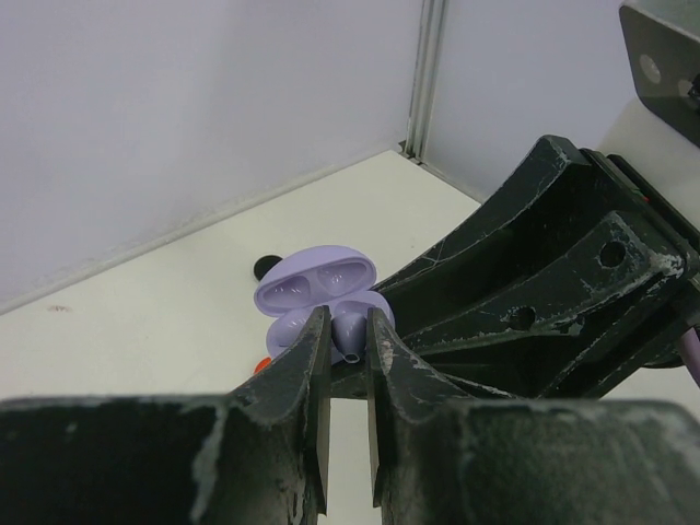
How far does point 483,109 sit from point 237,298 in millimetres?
538

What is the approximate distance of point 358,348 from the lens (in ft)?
0.508

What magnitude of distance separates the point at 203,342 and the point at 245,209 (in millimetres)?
270

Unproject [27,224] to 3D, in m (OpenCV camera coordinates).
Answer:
(-0.411, -0.046, 0.527)

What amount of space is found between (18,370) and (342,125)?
60.4 centimetres

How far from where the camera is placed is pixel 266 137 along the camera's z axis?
68.8 cm

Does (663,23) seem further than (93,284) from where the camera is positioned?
No

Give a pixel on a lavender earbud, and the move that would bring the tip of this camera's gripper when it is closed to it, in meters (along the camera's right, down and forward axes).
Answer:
(350,348), offset (0.000, 0.012, 0.005)

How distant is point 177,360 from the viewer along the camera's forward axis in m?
0.521

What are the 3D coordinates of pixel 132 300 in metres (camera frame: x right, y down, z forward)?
(-0.308, 0.053, 0.585)

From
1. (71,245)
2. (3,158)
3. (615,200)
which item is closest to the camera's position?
(615,200)

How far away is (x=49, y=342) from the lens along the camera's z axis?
1.745ft

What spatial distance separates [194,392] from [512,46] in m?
0.683

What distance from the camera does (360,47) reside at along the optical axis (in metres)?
0.706

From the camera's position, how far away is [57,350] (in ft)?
1.721

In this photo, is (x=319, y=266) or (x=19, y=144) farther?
(x=19, y=144)

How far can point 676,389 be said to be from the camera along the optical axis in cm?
52.0

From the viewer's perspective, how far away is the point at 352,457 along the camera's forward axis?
1.470 ft
